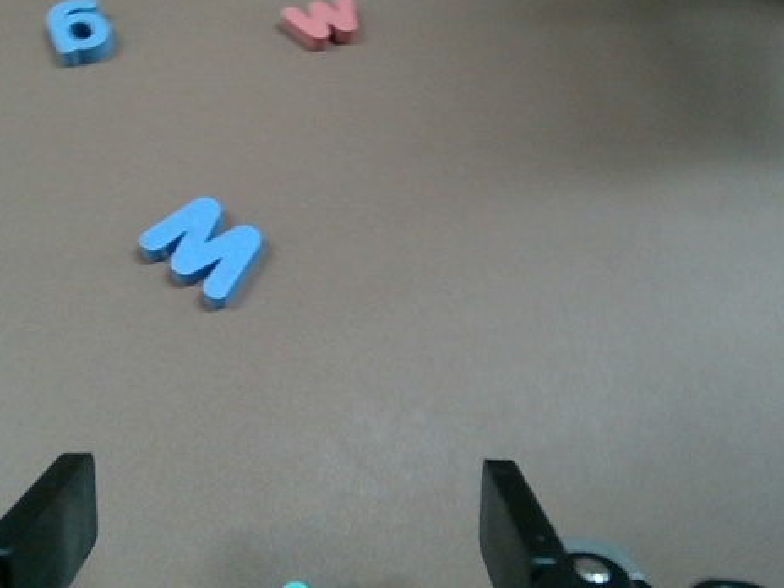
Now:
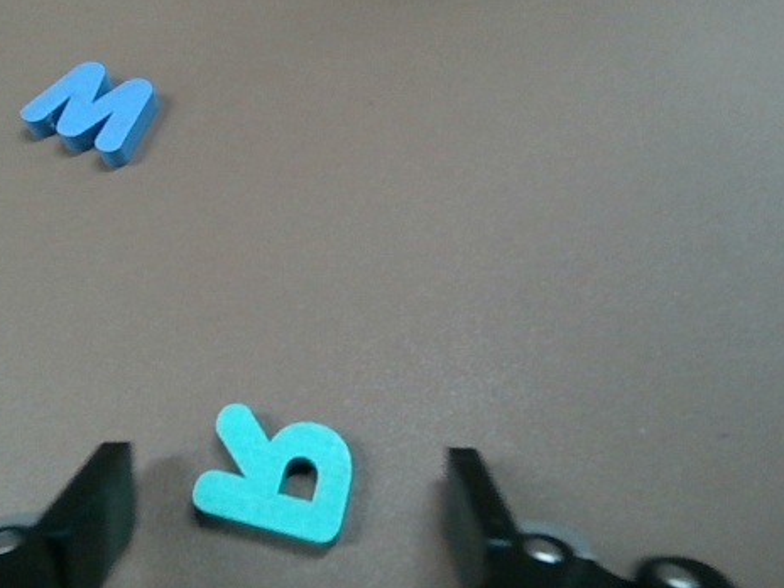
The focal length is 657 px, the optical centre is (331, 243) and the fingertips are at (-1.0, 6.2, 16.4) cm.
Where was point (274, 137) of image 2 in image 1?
[360, 307]
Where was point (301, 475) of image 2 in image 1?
out of view
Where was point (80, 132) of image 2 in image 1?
[190, 272]
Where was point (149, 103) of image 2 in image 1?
[256, 254]
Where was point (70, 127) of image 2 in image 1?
[182, 264]
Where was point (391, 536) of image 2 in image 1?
out of view
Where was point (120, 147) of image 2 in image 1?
[225, 296]
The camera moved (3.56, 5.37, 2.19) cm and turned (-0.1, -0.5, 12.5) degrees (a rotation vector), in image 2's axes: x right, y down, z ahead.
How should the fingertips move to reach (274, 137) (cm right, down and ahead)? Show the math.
In image 1: (360, 307)
Lens distortion: small
With the camera's turn undone = (360, 307) rotated by (0.1, 0.5, -12.5) degrees = (379, 297)
Disparity in y = 297 - 137 = 160 px
Pixels from centre = 297 - 243 = 54 px
Depth = (focal length * move down - pixels from centre * move ahead) / disparity = (657 * 5.37 - 54 * 2.19) / 160 = (3528.09 - 118.26) / 160 = 3409.83 / 160 = 21.3 cm
Right of the camera = (x - centre x) * depth / focal length = (274 - 331) * 21.3 / 657 = -1.8 cm
Down from the camera = (y - centre y) * depth / focal length = (137 - 243) * 21.3 / 657 = -3.4 cm
Offset = (right, down, depth) - fingertips = (-1.8, -3.4, 21.3) - (-1.0, 6.2, 16.4) = (-0.8, -9.6, 4.9) cm
Between the fingers? no
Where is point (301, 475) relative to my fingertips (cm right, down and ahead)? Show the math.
In image 1: out of view, so can't triangulate
Depth by eye ~ 15.4 cm
Right of the camera = (x - centre x) * depth / focal length = (301 - 331) * 15.4 / 657 = -0.7 cm
Down from the camera = (y - centre y) * depth / focal length = (475 - 243) * 15.4 / 657 = 5.4 cm
Offset = (right, down, depth) - fingertips = (-0.7, 5.4, 15.4) - (-1.0, 6.2, 16.4) = (0.3, -0.8, -1.0) cm
Between the fingers? yes
